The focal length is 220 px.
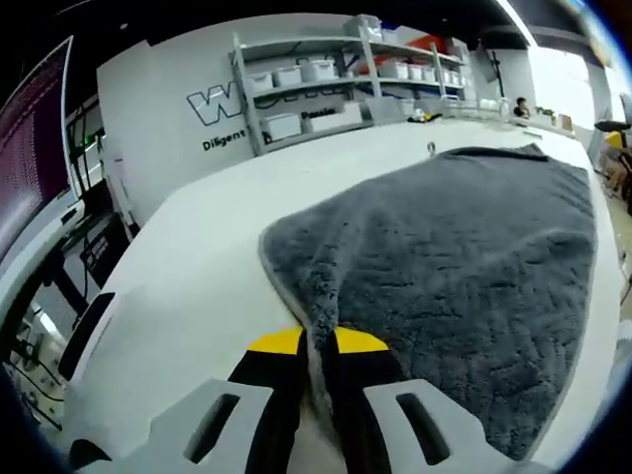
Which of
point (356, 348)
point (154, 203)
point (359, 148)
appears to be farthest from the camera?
point (154, 203)

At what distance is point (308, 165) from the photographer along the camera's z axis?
0.531 m

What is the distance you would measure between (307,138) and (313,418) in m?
2.429

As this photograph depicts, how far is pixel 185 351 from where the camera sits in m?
0.125

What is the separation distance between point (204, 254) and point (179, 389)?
178 mm

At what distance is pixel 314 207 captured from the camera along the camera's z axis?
25.1cm

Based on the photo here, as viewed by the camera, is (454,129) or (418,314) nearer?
(418,314)

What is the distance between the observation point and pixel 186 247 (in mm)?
277

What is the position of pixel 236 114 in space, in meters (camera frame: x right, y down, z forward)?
(-0.945, -1.448, 2.188)

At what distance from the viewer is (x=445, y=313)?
105mm

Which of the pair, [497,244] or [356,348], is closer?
[356,348]

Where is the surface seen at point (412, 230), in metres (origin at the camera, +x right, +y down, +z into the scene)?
(0.084, -0.006, 0.179)

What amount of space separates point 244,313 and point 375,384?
11.8cm

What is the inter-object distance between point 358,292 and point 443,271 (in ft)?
0.202

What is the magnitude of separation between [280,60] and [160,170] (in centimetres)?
198.3

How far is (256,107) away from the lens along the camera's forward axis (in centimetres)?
225.4

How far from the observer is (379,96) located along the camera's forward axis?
2126mm

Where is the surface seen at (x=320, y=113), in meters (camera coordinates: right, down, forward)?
(0.056, -1.650, 2.608)

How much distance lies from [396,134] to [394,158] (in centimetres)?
43.1

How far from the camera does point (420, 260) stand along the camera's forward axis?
5.80 inches

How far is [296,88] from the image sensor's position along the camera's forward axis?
6.058ft

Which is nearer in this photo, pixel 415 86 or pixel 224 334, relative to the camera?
pixel 224 334

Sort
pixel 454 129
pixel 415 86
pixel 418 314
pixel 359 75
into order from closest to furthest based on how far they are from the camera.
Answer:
pixel 418 314
pixel 454 129
pixel 359 75
pixel 415 86
